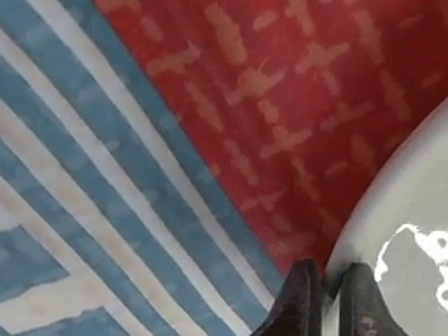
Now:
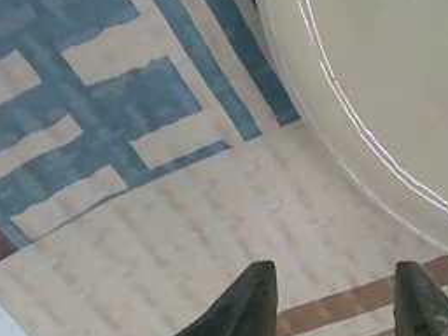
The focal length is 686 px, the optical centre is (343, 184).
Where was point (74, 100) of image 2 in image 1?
out of view
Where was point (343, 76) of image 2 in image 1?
hidden
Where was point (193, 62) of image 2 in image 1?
[130, 311]
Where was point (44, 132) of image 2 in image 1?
out of view
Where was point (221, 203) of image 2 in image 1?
out of view
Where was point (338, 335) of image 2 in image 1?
out of view
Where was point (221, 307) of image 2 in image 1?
on the gripper
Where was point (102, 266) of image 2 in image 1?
out of view
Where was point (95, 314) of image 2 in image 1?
out of view
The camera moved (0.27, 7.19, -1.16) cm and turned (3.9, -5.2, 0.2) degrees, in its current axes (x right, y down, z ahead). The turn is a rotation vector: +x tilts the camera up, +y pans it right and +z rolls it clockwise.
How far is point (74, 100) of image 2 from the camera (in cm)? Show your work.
Match in image 1: out of view, so can't triangulate
Depth by eye ≈ 17.6 cm
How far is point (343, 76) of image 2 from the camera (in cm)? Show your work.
Match in image 1: hidden, so can't triangulate
Depth by eye ≈ 17.3 cm
